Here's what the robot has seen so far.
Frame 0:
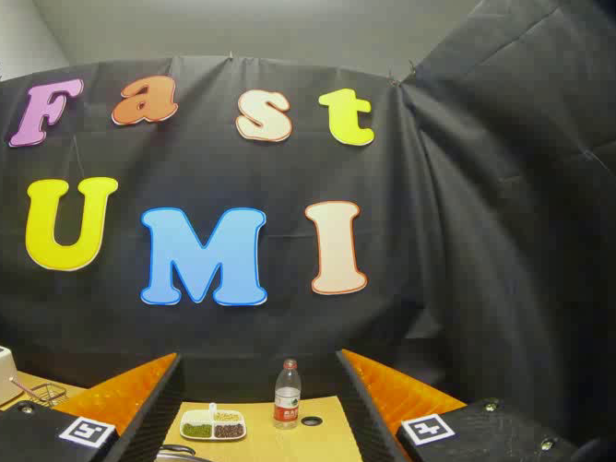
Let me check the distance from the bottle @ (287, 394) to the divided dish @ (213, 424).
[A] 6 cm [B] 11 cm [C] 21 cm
[C] 21 cm
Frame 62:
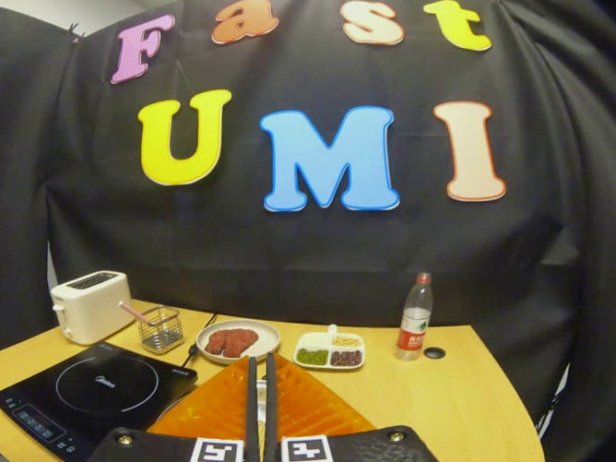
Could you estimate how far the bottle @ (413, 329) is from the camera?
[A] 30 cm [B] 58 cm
[B] 58 cm
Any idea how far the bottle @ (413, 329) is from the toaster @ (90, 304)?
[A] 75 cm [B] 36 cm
[A] 75 cm
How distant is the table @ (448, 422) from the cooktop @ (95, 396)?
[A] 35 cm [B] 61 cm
[B] 61 cm
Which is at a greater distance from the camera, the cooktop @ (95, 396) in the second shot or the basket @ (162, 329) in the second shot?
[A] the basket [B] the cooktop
[A] the basket
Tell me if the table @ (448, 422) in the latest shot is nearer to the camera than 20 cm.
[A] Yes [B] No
[B] No
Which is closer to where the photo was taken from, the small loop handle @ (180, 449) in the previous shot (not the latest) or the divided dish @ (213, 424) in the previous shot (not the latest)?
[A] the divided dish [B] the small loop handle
[B] the small loop handle
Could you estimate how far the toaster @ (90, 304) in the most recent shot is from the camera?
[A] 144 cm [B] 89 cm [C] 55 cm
[C] 55 cm
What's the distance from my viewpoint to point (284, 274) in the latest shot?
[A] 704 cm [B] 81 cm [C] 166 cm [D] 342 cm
[B] 81 cm
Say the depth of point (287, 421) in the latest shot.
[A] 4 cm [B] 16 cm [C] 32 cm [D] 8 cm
[D] 8 cm
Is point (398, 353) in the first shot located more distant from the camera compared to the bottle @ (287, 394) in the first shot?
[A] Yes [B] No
[A] Yes
